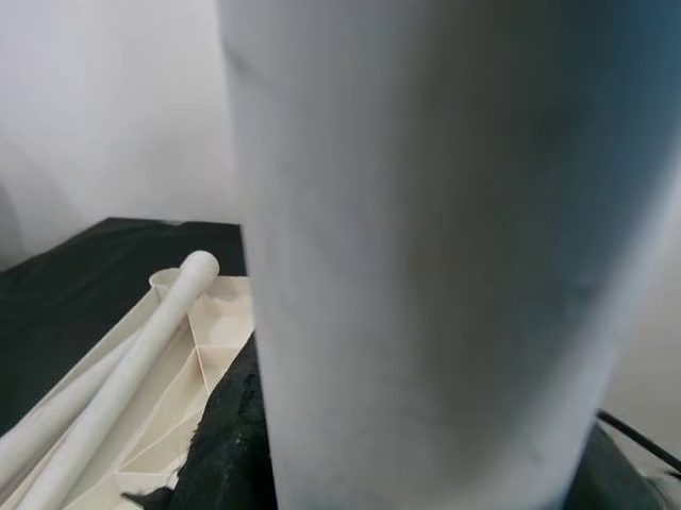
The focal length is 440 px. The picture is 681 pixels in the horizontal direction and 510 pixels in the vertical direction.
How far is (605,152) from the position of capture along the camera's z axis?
0.046m

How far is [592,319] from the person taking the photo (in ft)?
0.210

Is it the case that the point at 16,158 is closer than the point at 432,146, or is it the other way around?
the point at 432,146

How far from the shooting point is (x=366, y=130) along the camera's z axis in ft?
0.148

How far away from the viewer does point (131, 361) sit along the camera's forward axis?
43.1 centimetres

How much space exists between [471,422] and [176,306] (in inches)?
19.17

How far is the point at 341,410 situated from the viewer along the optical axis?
0.186 ft

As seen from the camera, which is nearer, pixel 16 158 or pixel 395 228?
pixel 395 228

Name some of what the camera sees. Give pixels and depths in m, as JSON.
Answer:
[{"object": "leg", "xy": [448, 255], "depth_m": 0.048}]

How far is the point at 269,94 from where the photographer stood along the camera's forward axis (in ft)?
0.168

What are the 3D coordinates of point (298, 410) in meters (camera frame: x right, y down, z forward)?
(-0.007, 0.022, 0.061)

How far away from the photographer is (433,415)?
0.054 metres

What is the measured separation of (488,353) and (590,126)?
2.7cm

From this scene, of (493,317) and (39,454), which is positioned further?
(39,454)

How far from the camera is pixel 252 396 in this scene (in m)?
0.070

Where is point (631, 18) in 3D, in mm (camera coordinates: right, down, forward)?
(28, -24, 42)

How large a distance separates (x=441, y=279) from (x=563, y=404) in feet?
0.098
